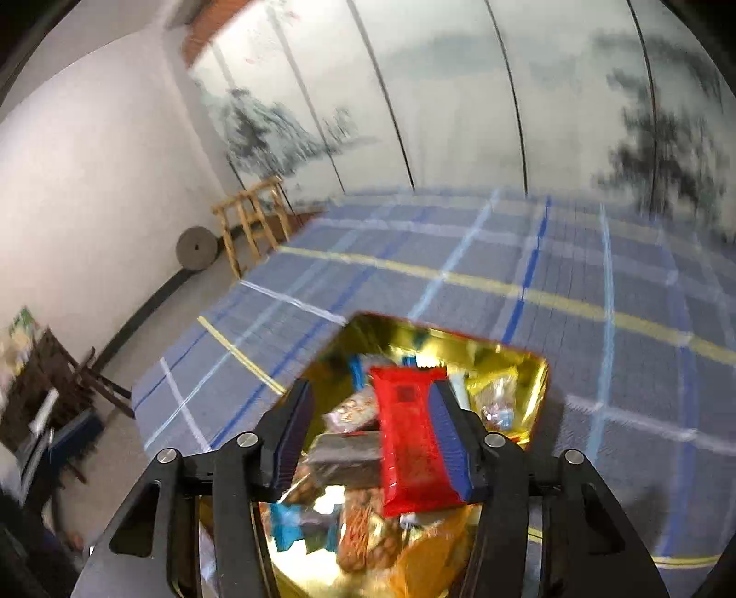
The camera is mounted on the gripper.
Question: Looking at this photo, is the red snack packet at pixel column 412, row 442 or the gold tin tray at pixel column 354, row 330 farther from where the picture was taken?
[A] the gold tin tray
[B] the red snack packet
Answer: A

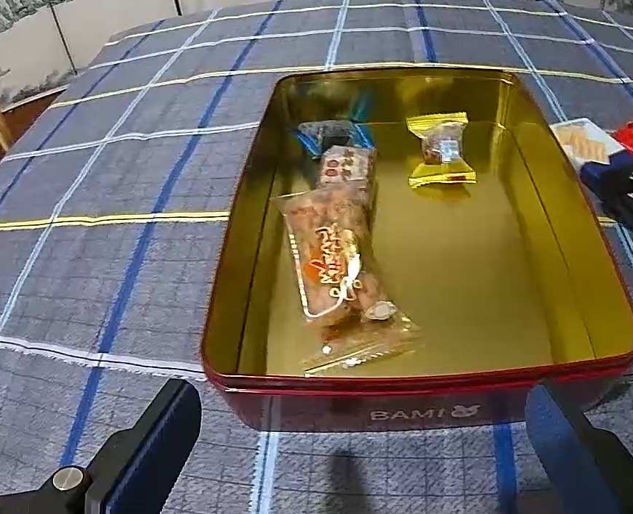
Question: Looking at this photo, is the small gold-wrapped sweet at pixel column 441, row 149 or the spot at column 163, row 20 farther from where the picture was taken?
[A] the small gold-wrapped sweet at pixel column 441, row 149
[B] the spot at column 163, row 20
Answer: B

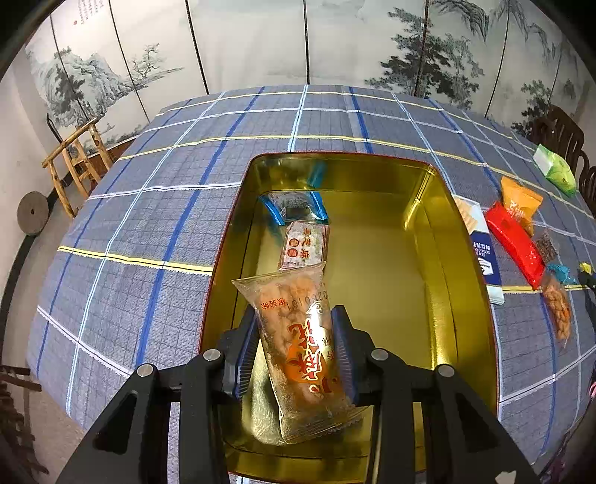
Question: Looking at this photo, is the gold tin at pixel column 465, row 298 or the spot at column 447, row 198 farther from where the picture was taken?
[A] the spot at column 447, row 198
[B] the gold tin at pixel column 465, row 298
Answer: A

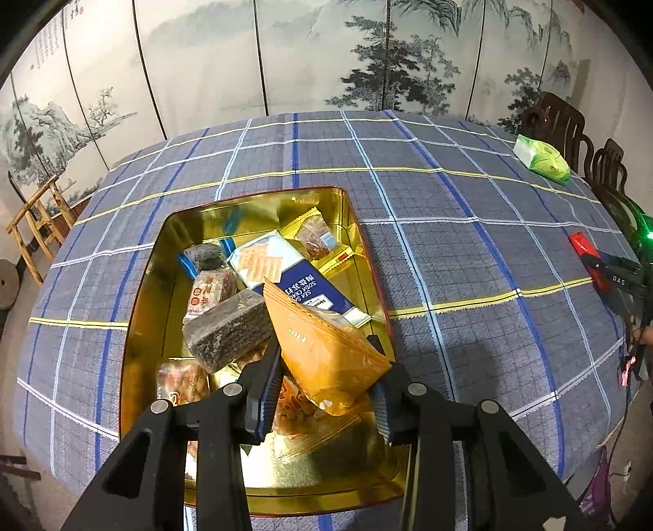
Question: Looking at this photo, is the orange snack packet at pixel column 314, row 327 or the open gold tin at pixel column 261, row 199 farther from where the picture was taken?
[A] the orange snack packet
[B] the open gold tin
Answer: B

